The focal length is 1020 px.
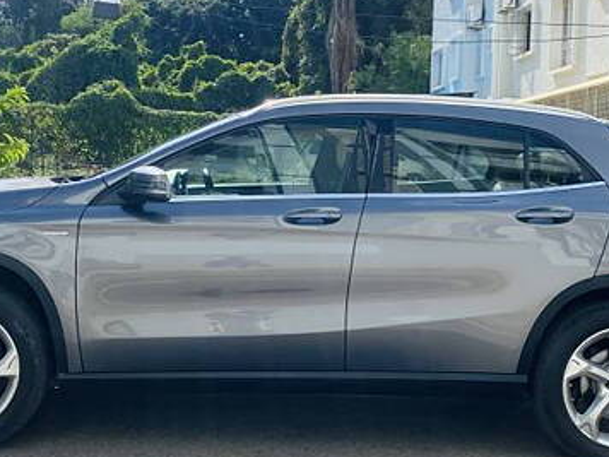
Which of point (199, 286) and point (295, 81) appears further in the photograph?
point (295, 81)

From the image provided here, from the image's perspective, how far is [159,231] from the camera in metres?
4.60

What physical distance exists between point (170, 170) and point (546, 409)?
2.05 meters

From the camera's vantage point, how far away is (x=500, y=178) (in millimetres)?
4806

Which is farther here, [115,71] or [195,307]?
[115,71]

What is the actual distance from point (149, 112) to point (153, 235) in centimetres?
3511

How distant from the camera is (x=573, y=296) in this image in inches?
185

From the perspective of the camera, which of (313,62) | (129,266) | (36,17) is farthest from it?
(36,17)

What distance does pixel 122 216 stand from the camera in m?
4.62

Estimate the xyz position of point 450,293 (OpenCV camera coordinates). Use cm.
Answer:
(66, 29, 466)

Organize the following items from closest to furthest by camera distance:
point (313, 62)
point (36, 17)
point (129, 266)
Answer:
point (129, 266), point (313, 62), point (36, 17)

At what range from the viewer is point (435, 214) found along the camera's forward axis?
4675 millimetres

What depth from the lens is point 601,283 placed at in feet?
15.4

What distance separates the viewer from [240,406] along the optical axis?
5.62 metres

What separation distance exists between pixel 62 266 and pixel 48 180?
22.3 inches

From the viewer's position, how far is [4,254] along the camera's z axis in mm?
4581

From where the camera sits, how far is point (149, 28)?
2664 inches

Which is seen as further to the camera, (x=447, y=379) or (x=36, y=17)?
(x=36, y=17)

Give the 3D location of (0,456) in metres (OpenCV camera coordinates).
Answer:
(-1.38, 1.04, 4.65)

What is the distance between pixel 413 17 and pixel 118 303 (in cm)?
4129

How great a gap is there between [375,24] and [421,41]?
3207 mm

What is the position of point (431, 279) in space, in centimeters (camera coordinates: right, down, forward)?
(58, 23, 465)

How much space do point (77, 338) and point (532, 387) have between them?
2097mm
